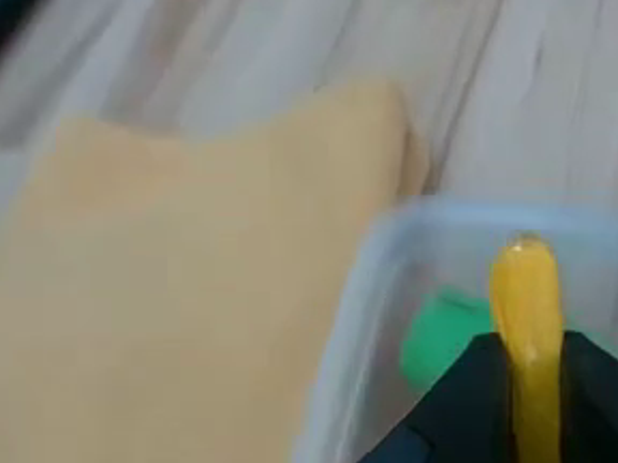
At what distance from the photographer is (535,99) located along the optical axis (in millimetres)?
290

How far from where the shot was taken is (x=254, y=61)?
349 mm

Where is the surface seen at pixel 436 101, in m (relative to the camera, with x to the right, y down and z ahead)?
(0.057, -0.058, 0.305)

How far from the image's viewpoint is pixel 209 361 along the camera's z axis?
0.765 ft

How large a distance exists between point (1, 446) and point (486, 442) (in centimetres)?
22.2

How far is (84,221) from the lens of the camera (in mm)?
305

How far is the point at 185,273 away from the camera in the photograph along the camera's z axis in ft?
0.844

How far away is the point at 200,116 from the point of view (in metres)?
0.340

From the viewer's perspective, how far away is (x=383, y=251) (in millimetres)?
215

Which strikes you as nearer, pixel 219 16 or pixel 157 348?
pixel 157 348

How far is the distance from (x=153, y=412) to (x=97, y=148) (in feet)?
0.447

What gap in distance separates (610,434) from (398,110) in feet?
0.639

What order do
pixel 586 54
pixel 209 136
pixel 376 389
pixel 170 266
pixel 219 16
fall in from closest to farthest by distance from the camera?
1. pixel 376 389
2. pixel 170 266
3. pixel 586 54
4. pixel 209 136
5. pixel 219 16

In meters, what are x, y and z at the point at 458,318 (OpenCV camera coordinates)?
(0.045, 0.026, 0.205)

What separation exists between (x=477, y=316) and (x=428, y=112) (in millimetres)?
127

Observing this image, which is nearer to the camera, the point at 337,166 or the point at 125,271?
the point at 337,166

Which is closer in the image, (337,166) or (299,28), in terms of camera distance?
(337,166)

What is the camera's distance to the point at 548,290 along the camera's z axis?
3.78 inches

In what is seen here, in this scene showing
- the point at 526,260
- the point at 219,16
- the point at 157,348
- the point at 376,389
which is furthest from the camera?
the point at 219,16

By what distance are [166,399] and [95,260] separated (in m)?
0.072

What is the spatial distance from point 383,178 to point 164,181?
108 mm

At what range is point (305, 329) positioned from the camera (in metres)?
0.221

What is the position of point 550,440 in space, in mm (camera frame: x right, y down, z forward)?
(33, 29, 91)
